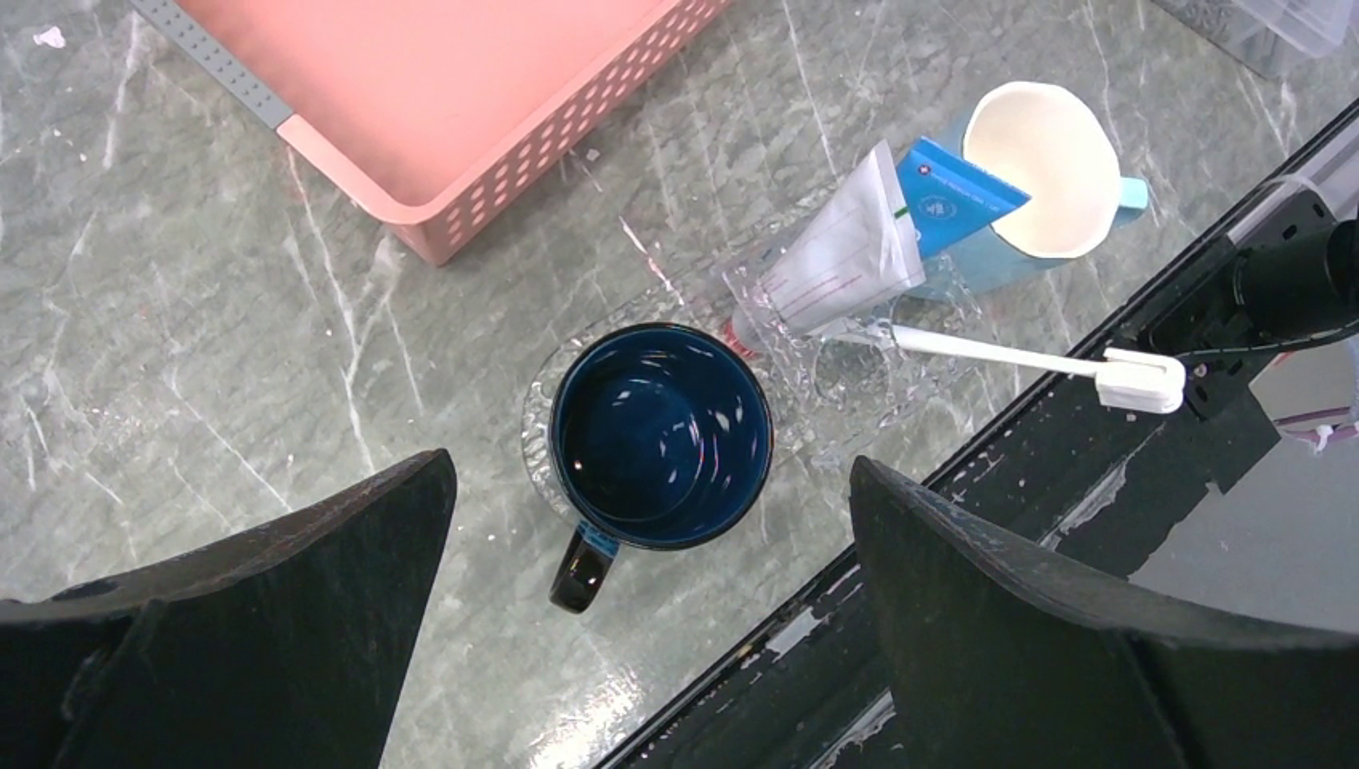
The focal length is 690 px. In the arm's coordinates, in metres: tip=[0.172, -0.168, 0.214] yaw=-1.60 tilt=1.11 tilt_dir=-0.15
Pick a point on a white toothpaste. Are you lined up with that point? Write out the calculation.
White toothpaste: at (842, 247)
Spot straight below the gripper: (585, 498)
Gap right in the picture ≈ 0.082 m
Gap up in the picture ≈ 0.089 m
Picture right, in the arm's axes = (cos(yaw), sin(yaw)) = (cos(-1.60), sin(-1.60)) = (-0.029, -1.000)
Picture up, in the arm's axes = (-sin(yaw), cos(yaw)) = (1.000, -0.029)
Move = gap right × picture right + gap up × picture up = 0.082 × (-0.029, -1.000) + 0.089 × (1.000, -0.029) = (0.087, -0.085) m
Goal = tip + move = (0.172, -0.168) + (0.087, -0.085) = (0.259, -0.253) m
Distance to move = √(0.087² + (-0.085)²) = 0.122 m
Lined up (within 0.02 m)? 0.122 ≥ 0.02, so no
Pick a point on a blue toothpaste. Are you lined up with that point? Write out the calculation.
Blue toothpaste: at (947, 191)
Spot straight below the gripper: (585, 498)
Gap right in the picture ≈ 0.121 m
Gap up in the picture ≈ 0.112 m
Picture right, in the arm's axes = (cos(yaw), sin(yaw)) = (cos(-1.60), sin(-1.60)) = (-0.029, -1.000)
Picture up, in the arm's axes = (-sin(yaw), cos(yaw)) = (1.000, -0.029)
Move = gap right × picture right + gap up × picture up = 0.121 × (-0.029, -1.000) + 0.112 × (1.000, -0.029) = (0.108, -0.124) m
Goal = tip + move = (0.172, -0.168) + (0.108, -0.124) = (0.280, -0.292) m
Distance to move = √(0.108² + (-0.124)²) = 0.164 m
Lined up (within 0.02 m)? 0.164 ≥ 0.02, so no
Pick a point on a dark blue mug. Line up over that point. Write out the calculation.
Dark blue mug: at (661, 434)
Spot straight below the gripper: (585, 498)
Gap right in the picture ≈ 0.045 m
Gap up in the picture ≈ 0.037 m
Picture right, in the arm's axes = (cos(yaw), sin(yaw)) = (cos(-1.60), sin(-1.60)) = (-0.029, -1.000)
Picture up, in the arm's axes = (-sin(yaw), cos(yaw)) = (1.000, -0.029)
Move = gap right × picture right + gap up × picture up = 0.045 × (-0.029, -1.000) + 0.037 × (1.000, -0.029) = (0.036, -0.046) m
Goal = tip + move = (0.172, -0.168) + (0.036, -0.046) = (0.208, -0.214) m
Distance to move = √(0.036² + (-0.046)²) = 0.058 m
Lined up to begin with (within 0.02 m)? 0.058 ≥ 0.02, so no
